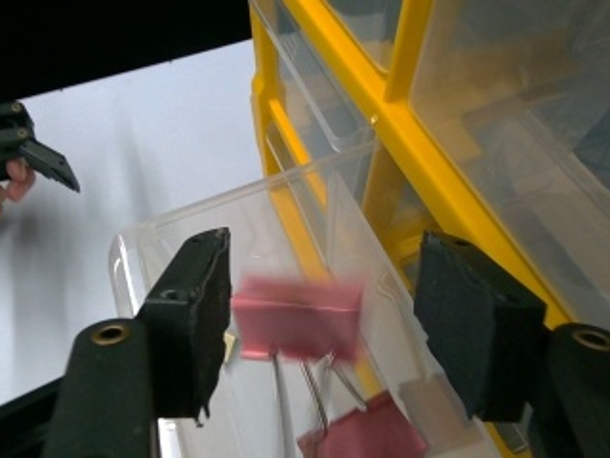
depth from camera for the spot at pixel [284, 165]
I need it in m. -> The spot at pixel [284, 165] sits about 0.271 m away.
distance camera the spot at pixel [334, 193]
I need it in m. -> About 0.152 m from the camera.
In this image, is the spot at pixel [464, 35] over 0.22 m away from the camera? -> nope
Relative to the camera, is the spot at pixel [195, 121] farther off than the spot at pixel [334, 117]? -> yep
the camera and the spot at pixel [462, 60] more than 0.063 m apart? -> yep
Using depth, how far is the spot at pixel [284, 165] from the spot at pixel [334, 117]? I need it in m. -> Roughly 0.112 m.
